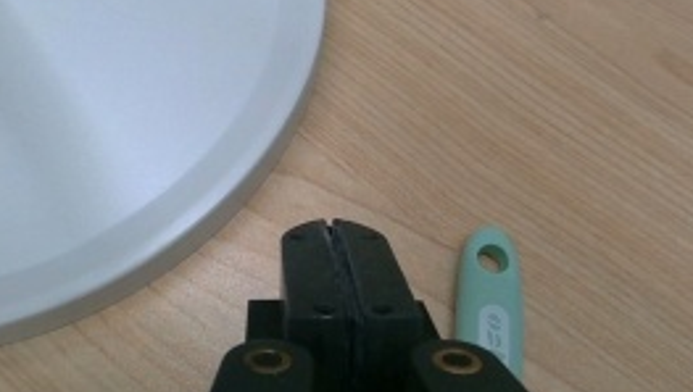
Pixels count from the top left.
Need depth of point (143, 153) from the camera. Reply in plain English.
The distance between the lens and point (143, 153) is 138 millimetres.

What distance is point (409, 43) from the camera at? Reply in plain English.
In this image, the depth of point (409, 43) is roughly 176 millimetres.

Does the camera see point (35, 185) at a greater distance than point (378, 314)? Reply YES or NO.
YES

